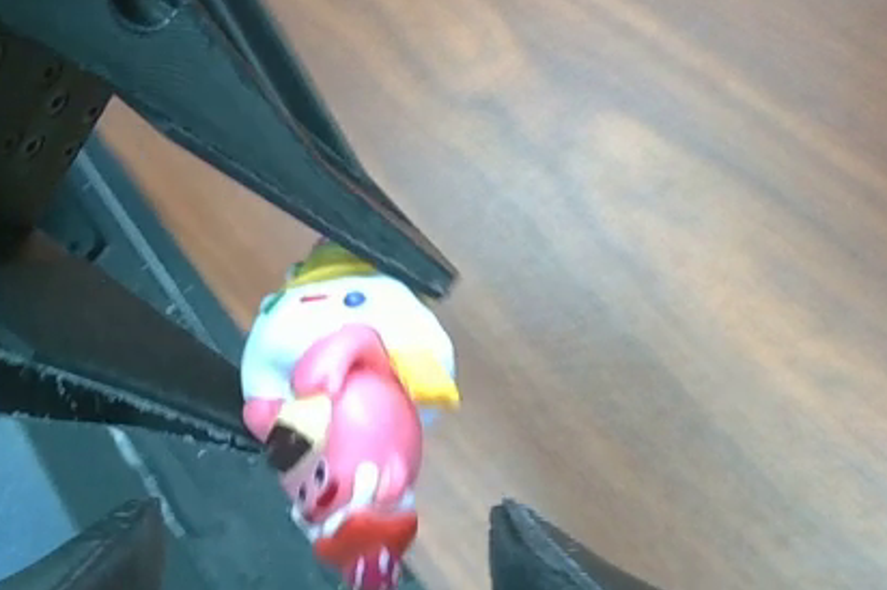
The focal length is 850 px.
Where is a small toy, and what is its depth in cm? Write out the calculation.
Location: (347, 362)
Endpoints: (302, 527), (384, 273)
Size in the image = √((384 − 302)² + (527 − 273)²) = 267 px
Real size ≈ 4.7 cm
Distance from the camera = focal length × real size ÷ size in the image = 850 × 4.7 ÷ 267 = 15.0 cm
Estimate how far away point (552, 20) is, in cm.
39.2
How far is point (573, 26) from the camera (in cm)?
38.8
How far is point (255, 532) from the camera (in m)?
0.398
